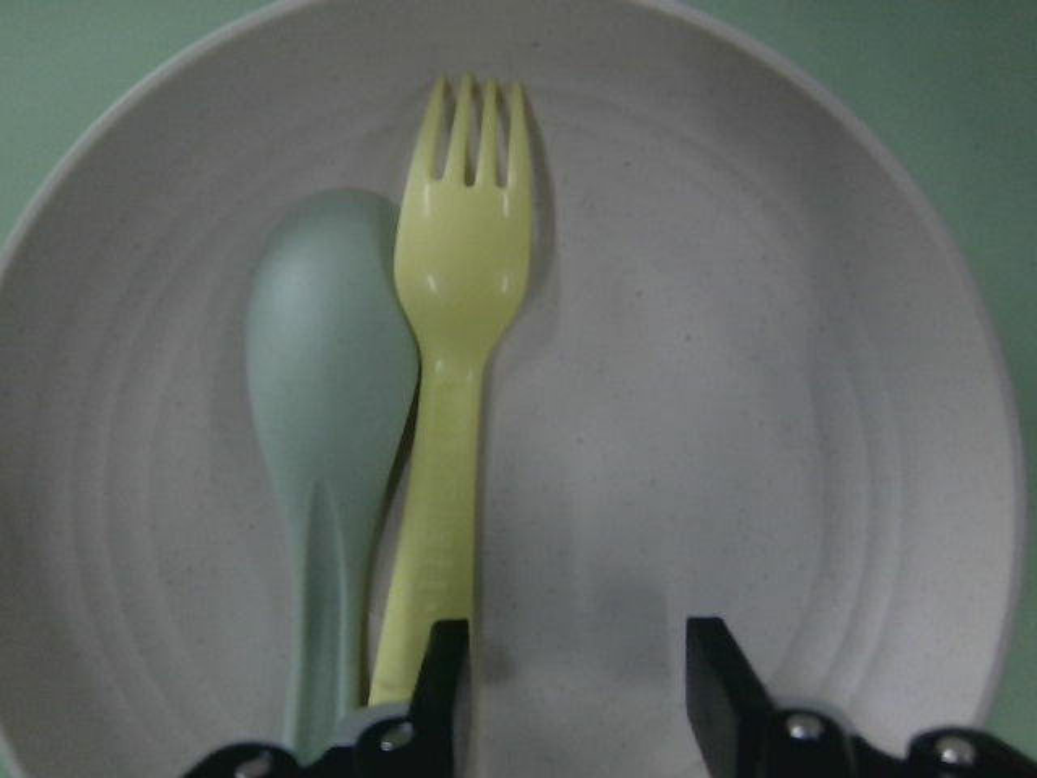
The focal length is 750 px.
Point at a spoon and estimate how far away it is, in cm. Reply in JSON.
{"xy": [329, 344], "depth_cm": 15.8}
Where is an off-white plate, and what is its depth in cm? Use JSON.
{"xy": [751, 422], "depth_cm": 16.1}
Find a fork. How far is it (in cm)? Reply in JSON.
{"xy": [465, 226], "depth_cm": 15.0}
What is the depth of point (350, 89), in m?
0.15
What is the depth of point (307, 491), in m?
0.16
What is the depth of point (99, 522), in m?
0.16
